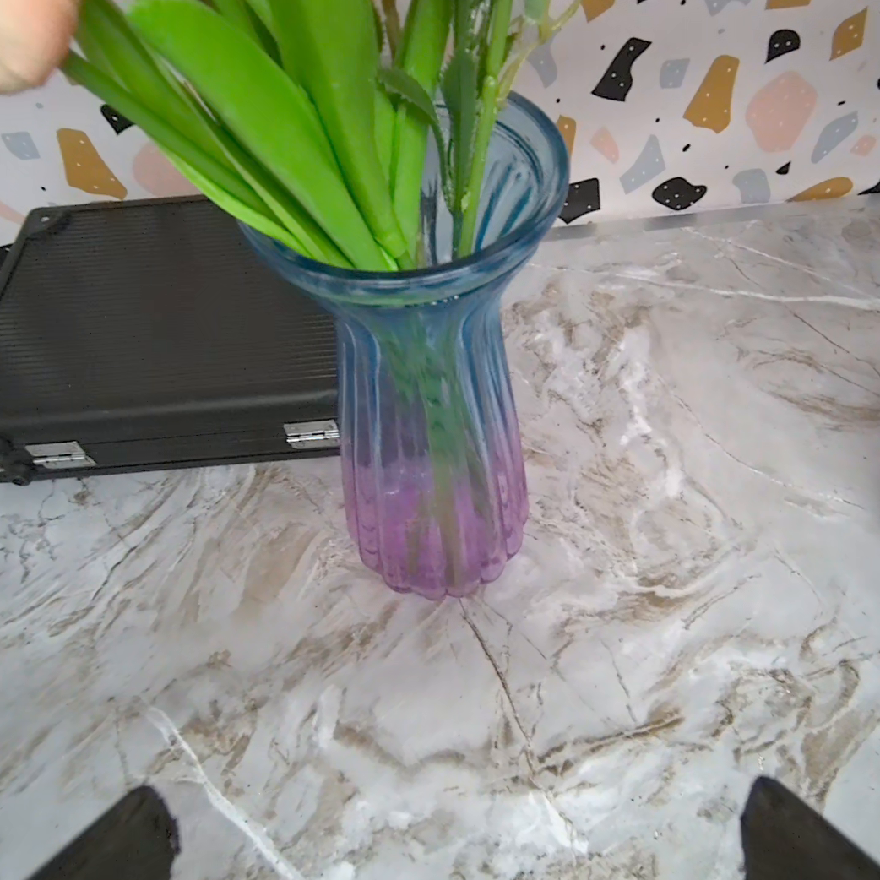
In the wrist view, the vertical jog that puts the tool tip in line with the blue-purple vase at pixel (436, 403) is 1.8 centimeters up.
Only counting the approach direction, the blue-purple vase at pixel (436, 403) is forward of the fingertip plane by 14.4 centimeters.
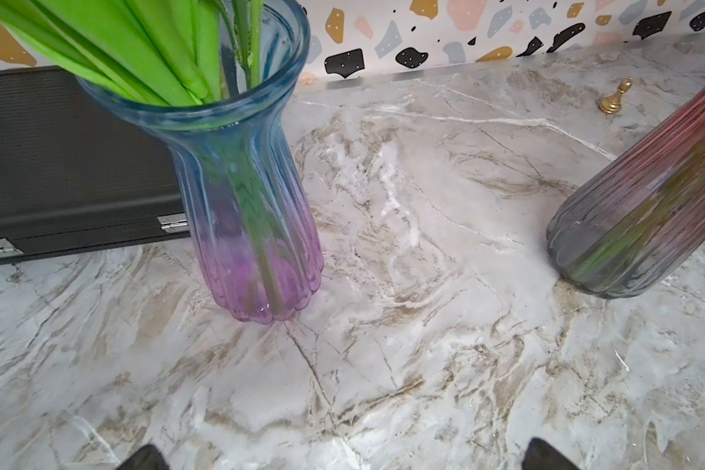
In the wrist view, the vertical jog that puts the tool tip in line with the black case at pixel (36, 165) is 1.5 centimeters up.
Only counting the approach direction, the black case is forward of the fingertip plane by 25.8 centimeters.
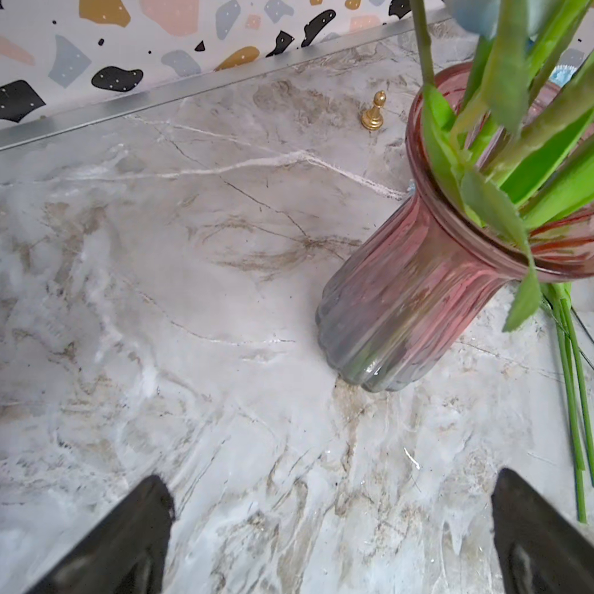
In the wrist view, the vertical jog that puts the tool tip in line with the small gold pawn at pixel (373, 111) is 4.6 centimeters up.
Only counting the approach direction, the small gold pawn at pixel (373, 111) is forward of the fingertip plane by 40.0 centimeters.
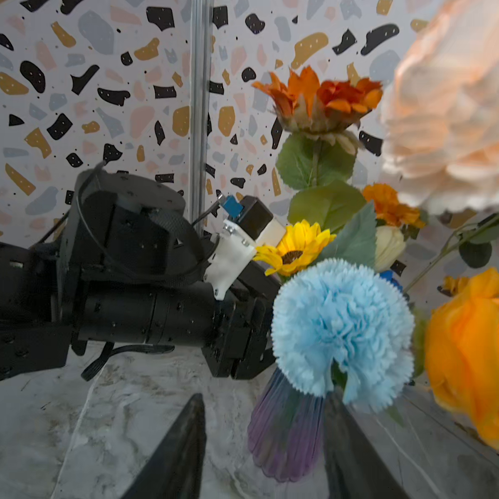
Only counting the approach direction, the pale pom-pom at pixel (342, 328) is forward of the fingertip plane by 4.7 centimeters.
